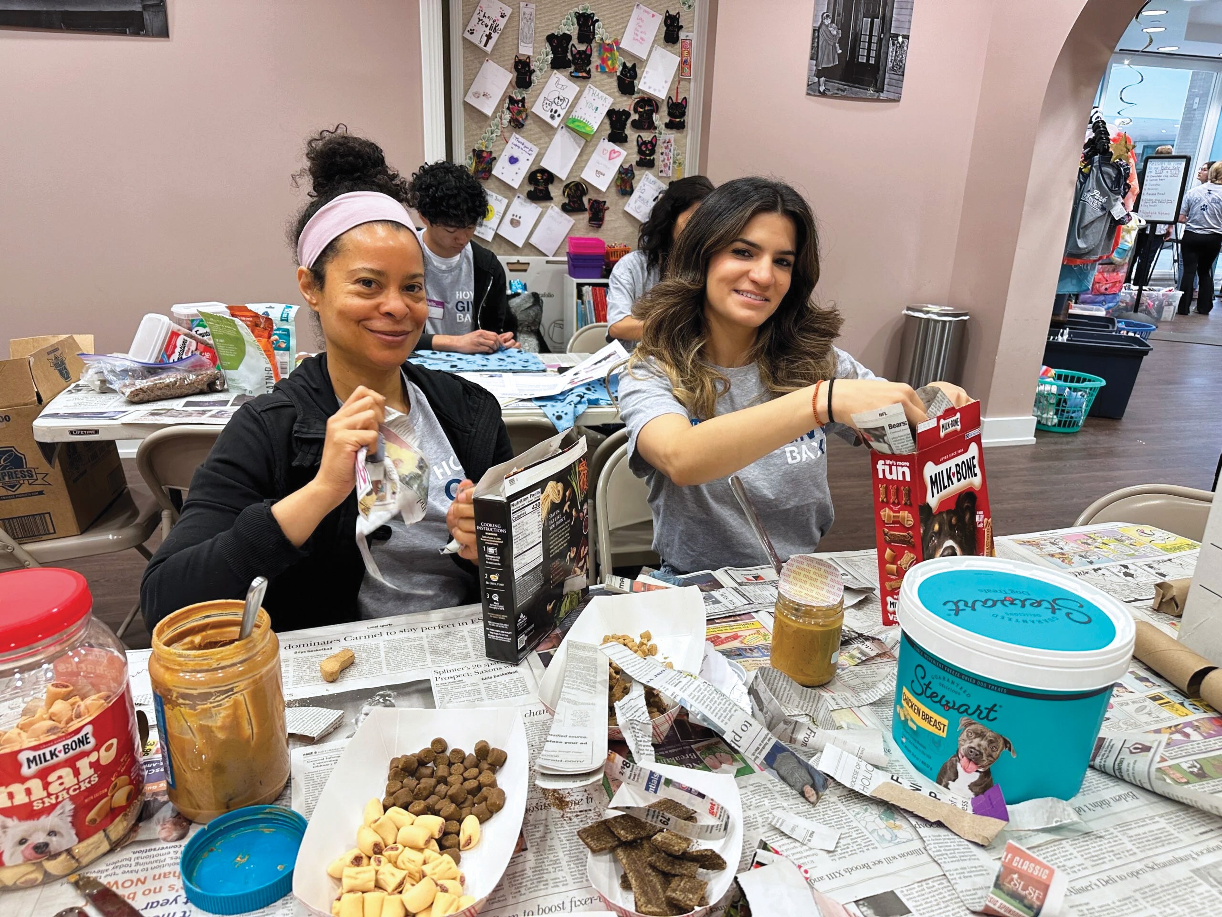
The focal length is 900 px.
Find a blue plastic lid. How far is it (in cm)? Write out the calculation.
Location: (1017, 609)
Opposite edges: (919, 587), (1115, 634)
Size in pixels = √((1115 - 919)² + (634 - 587)²) = 202 px
Real size ≈ 16.5 cm
Depth = focal length · real size / size in pixels = 900 · 16.5 / 202 = 73.5 cm
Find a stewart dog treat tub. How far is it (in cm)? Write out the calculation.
Location: (1004, 674)
Opposite edges: (1006, 798), (1011, 561)
Size in pixels = √((1011 - 1006)² + (798 - 561)²) = 237 px
Real size ≈ 18.8 cm
Depth = focal length · real size / size in pixels = 900 · 18.8 / 237 = 71.4 cm
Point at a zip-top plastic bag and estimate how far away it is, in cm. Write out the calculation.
Location: (390, 483)
Opposite edges: (372, 572), (405, 415)
Size in pixels = √((405 - 372)² + (572 - 415)²) = 160 px
Real size ≈ 15.9 cm
Depth = focal length · real size / size in pixels = 900 · 15.9 / 160 = 89.4 cm
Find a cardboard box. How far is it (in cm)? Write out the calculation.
Location: (932, 499)
Opposite edges: (882, 621), (973, 401)
Size in pixels = √((973 - 882)² + (621 - 401)²) = 238 px
Real size ≈ 23.2 cm
Depth = focal length · real size / size in pixels = 900 · 23.2 / 238 = 87.7 cm
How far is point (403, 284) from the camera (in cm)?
102.7
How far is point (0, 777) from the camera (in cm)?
58.8
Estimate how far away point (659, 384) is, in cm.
124.6
